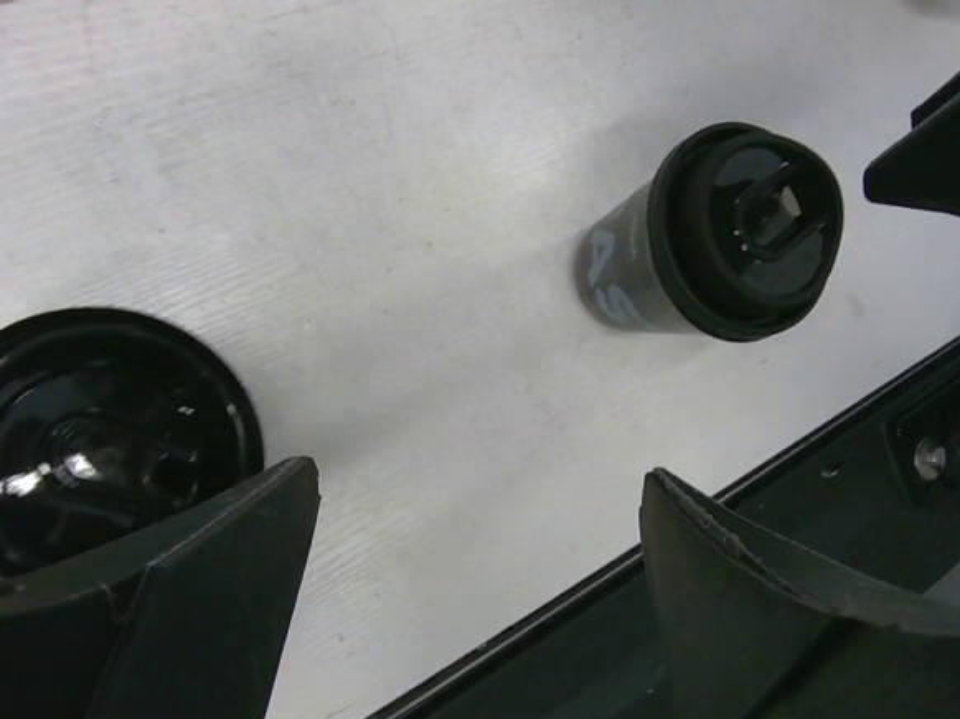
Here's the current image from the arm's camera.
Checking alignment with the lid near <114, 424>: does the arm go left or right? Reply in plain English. To reach the lid near <114, 424>, the hand has to go left.
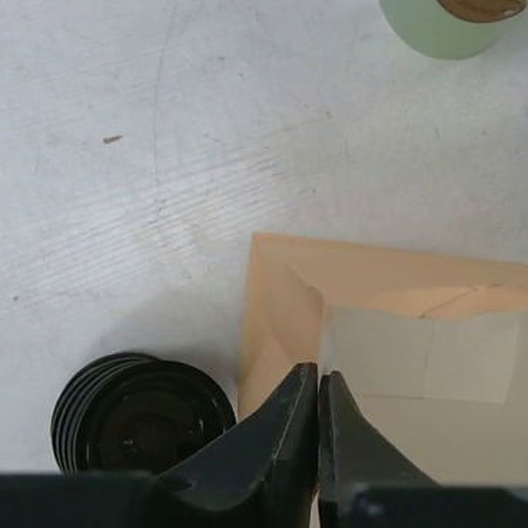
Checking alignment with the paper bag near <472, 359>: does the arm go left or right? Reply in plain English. To reach the paper bag near <472, 359>, the hand has to go right.
